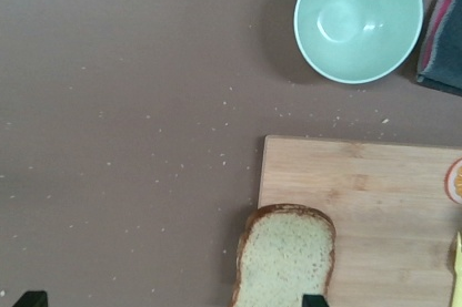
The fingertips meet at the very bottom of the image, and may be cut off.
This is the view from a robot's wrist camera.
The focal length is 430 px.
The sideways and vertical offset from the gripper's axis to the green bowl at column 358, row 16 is 7 in to the right and 6 in up.
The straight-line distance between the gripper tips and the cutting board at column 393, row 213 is 15 in.
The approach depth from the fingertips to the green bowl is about 11 in.
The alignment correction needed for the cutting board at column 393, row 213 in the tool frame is 9 in to the right and 2 in down.
